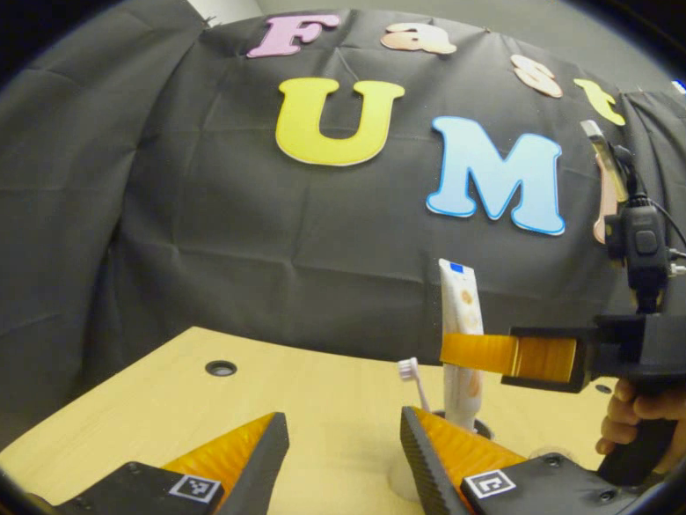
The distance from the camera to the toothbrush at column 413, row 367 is 0.24 m.
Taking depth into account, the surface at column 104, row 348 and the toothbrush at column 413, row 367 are 0.99 m apart.
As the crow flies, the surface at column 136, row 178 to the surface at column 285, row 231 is 0.55 m.
